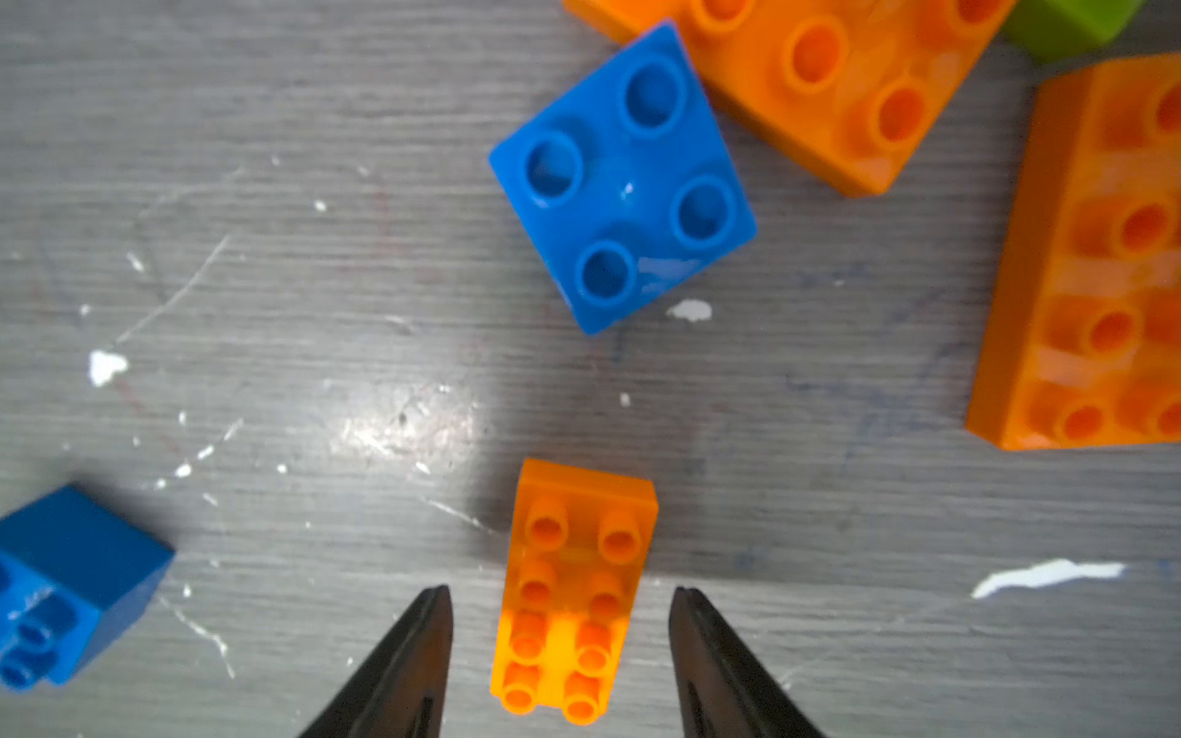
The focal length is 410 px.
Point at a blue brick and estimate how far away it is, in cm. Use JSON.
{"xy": [617, 178], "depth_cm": 6.1}
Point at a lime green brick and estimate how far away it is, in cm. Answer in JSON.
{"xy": [1060, 29], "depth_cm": 6.4}
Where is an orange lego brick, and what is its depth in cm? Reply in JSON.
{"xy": [584, 516], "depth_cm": 8.5}
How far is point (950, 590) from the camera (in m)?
0.102
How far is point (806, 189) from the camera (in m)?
0.077
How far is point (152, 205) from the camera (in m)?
0.085
